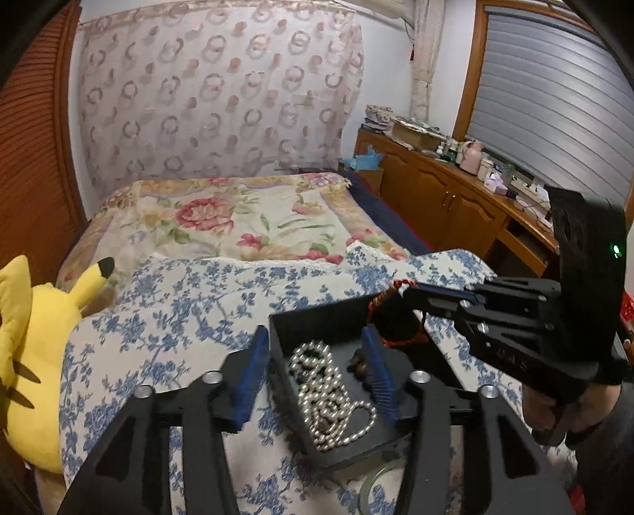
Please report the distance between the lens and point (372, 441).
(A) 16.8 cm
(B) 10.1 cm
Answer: A
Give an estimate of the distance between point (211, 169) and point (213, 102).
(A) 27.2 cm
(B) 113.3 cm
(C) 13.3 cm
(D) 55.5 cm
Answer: D
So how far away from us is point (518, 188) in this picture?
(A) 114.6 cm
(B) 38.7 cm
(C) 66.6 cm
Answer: A
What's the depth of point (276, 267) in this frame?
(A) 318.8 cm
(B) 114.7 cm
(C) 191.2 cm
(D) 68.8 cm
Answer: D
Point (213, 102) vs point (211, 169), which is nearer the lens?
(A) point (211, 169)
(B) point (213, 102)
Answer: B
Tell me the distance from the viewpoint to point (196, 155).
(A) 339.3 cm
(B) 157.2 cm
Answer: B
